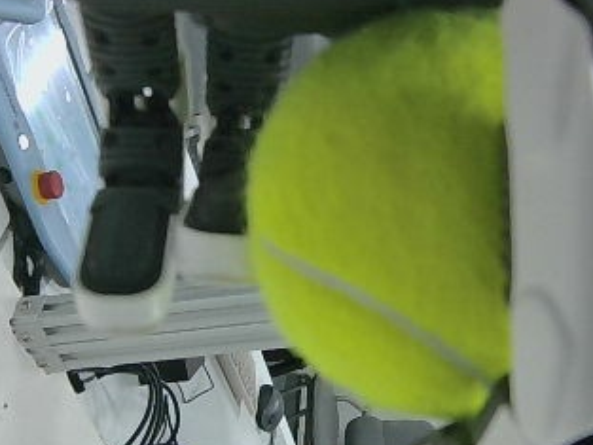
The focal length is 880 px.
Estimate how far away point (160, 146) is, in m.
0.169
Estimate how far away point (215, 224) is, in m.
0.175
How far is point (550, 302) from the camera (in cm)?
8.8
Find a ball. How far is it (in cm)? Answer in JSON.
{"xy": [379, 160], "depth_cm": 10.4}
